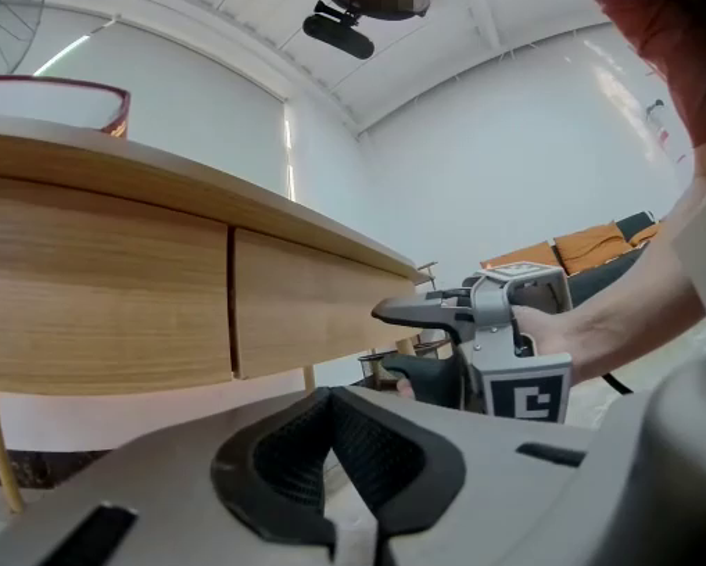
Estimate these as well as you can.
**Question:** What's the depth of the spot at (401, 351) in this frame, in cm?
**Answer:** 45.0 cm

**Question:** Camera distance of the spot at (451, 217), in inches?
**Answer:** 68.9 in

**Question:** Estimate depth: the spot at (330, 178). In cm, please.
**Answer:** 151.1 cm

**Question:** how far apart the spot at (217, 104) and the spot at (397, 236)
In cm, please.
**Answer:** 182.0 cm

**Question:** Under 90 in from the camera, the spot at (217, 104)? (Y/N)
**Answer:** Y

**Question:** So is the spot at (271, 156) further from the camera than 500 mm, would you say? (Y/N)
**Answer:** Y

